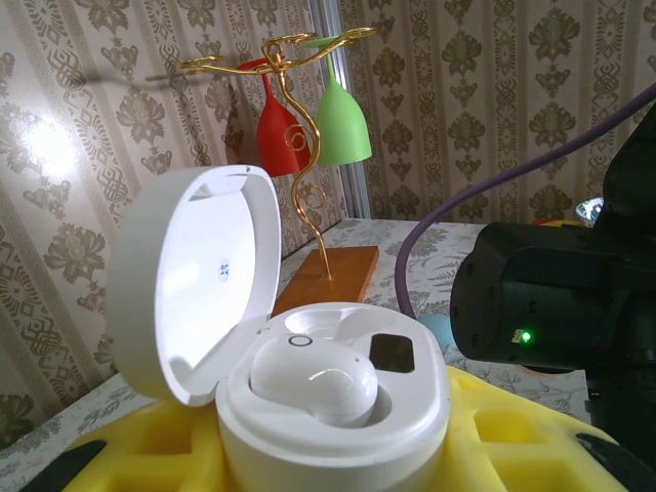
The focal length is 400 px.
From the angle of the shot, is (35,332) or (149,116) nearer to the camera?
(35,332)

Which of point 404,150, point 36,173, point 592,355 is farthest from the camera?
point 404,150

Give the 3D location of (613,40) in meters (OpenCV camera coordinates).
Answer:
(0.401, -0.293, 0.562)

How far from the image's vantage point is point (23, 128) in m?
0.427

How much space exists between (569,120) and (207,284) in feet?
2.333

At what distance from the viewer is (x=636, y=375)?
0.190 metres

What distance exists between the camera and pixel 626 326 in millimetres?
196

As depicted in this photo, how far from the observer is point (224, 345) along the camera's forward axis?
3.37 inches

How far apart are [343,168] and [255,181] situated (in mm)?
806

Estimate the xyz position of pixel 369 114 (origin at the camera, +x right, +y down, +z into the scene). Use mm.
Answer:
(79, -275, 830)

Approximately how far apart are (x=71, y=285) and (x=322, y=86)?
59.2 cm

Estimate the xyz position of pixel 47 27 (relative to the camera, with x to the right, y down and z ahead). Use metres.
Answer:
(-0.315, -0.243, 0.438)

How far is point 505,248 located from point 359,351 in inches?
5.31

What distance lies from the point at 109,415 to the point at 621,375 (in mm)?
472

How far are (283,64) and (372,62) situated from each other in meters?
0.355

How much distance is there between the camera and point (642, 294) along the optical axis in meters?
0.196

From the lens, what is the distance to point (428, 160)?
79.5 centimetres

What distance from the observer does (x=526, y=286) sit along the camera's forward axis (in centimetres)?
18.3

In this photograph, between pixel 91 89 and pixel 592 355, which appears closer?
pixel 592 355

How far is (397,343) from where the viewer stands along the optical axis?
0.080 meters

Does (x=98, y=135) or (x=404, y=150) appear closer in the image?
(x=98, y=135)

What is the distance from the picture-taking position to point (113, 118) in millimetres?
499

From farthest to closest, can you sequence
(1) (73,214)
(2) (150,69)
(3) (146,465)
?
(2) (150,69)
(1) (73,214)
(3) (146,465)
